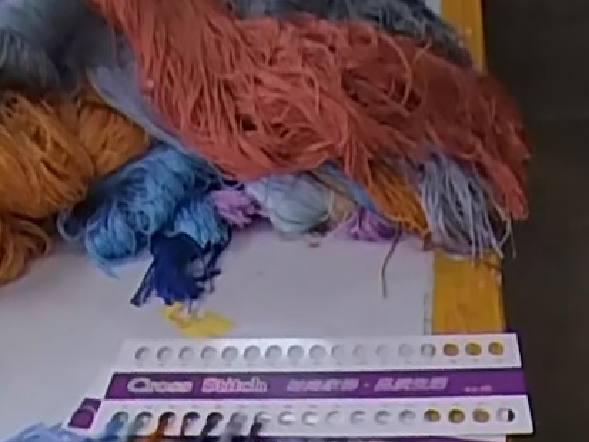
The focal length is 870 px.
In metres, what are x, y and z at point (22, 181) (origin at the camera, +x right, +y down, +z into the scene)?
(-0.184, -0.025, 0.611)

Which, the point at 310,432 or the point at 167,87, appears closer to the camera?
the point at 310,432

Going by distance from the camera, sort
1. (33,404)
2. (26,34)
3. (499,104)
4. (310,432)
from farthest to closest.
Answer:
(499,104) > (26,34) > (33,404) > (310,432)

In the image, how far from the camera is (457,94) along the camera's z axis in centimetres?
67.1

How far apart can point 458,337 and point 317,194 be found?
165 mm

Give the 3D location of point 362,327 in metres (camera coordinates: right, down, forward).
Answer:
(0.043, 0.067, 0.547)

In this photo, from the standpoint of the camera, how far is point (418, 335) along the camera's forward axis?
53.3cm

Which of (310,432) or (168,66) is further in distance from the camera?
(168,66)

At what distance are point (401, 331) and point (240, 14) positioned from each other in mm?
280

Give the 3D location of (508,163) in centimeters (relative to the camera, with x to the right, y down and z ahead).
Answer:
(16.1, -4.3, 65.6)

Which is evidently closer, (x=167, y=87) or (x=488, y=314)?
(x=488, y=314)

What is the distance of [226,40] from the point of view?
641 mm

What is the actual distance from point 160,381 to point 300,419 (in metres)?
0.092

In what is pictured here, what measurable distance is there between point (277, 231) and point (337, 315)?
0.111 metres

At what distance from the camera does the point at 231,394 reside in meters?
0.503

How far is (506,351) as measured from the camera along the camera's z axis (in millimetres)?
512

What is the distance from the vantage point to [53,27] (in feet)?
2.028

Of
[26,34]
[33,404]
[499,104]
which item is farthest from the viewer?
[499,104]

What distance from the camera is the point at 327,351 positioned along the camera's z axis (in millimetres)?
530

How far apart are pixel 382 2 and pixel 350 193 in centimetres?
19.2

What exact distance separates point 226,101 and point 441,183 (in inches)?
6.27

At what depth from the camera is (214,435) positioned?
0.473 m

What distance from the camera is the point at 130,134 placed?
65.5 centimetres
